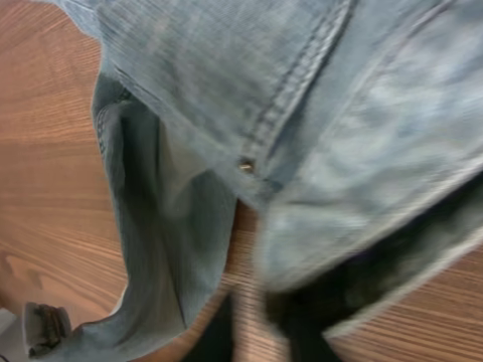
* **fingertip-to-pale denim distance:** 0.068 metres
